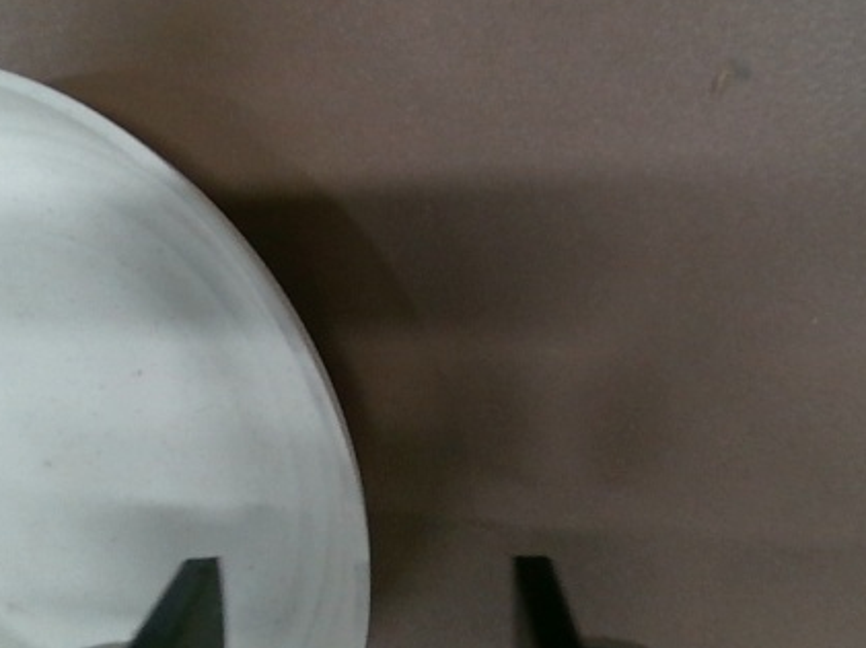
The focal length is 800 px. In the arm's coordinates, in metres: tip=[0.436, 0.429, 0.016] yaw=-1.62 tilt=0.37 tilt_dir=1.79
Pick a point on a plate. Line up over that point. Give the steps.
Plate: pixel (40, 387)
Where the gripper would land: (366, 593)
Gap right in the picture: about -0.097 m
Gap up in the picture: about 0.030 m
Picture right, in the arm's axes = (cos(yaw), sin(yaw)) = (cos(-1.62), sin(-1.62)) = (-0.049, -0.999)
Picture up, in the arm's axes = (-sin(yaw), cos(yaw)) = (0.999, -0.049)
Move = gap right * picture right + gap up * picture up = -0.097 * (-0.049, -0.999) + 0.030 * (0.999, -0.049) = (0.035, 0.095) m
Goal = tip + move = (0.436, 0.429) + (0.035, 0.095) = (0.471, 0.524) m
Length of the move = sqrt(0.035^2 + 0.095^2) = 0.101 m
Lined up before the move (within 0.02 m)? 0.101 >= 0.02, so no
